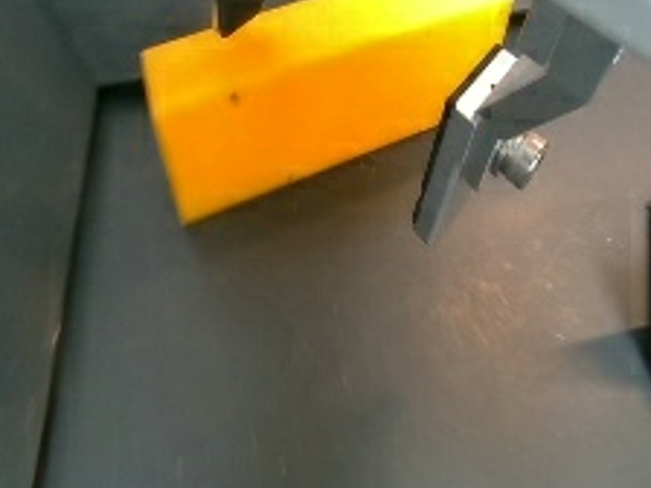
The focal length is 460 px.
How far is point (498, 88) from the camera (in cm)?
9.7
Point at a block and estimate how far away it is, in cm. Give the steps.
Location: (309, 85)
Edges: (158, 139), (508, 22)
Apparent size = √((508 − 158)² + (139 − 22)²) = 369 px
Physical size ≈ 15.0 cm
Distance = focal length × physical size / apparent size = 460 × 15.0 / 369 = 18.7 cm
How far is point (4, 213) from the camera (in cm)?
16.4
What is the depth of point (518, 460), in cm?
14.3
